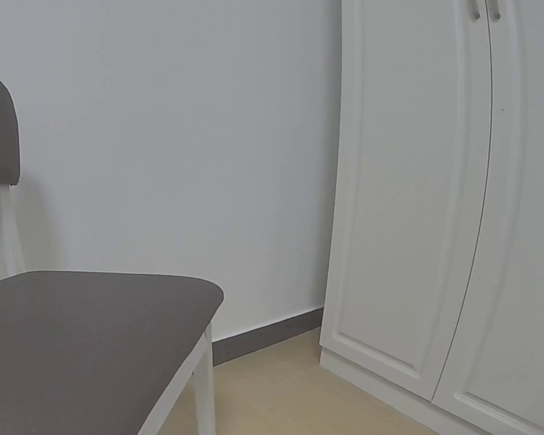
- depth margin the point at column 469, row 193 over the point at column 33, row 344: 0.413m
- the point at column 111, row 97 compared to the point at column 184, row 310, nearer: The point at column 184, row 310
- line length the point at column 42, row 182 to the point at column 184, row 310: 0.510m
- larger camera distance the point at column 285, row 93 or the point at column 469, row 276: The point at column 285, row 93
- distance from the point at column 111, row 97 to the point at column 33, row 344: 0.611m
